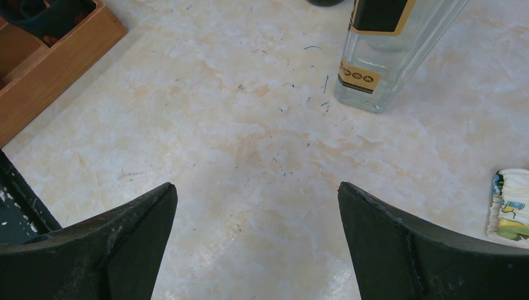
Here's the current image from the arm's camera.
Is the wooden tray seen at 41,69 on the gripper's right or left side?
left
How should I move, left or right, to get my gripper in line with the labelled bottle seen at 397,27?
right
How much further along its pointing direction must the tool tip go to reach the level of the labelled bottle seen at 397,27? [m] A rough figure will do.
0.11 m
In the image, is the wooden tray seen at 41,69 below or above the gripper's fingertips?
above
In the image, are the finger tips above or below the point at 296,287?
above
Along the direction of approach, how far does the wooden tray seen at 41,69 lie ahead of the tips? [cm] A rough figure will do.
21 cm
